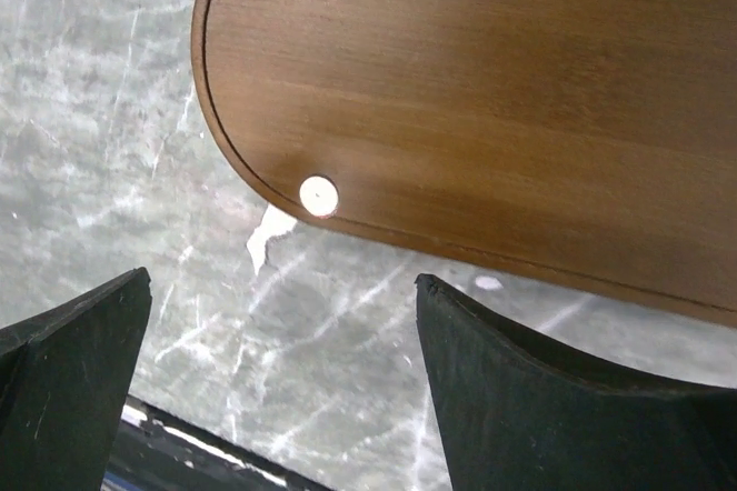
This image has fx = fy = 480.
Q1. How far to the left or right of where the gripper is pointing is the long dark-brown oval wooden tray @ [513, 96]?
(A) 0.061 m to the right
(B) 0.061 m to the left
A1. (A)

Q2. Looking down the gripper's axis, how far ahead of the tips is the long dark-brown oval wooden tray?
(A) 0.023 m
(B) 0.012 m
A2. (A)

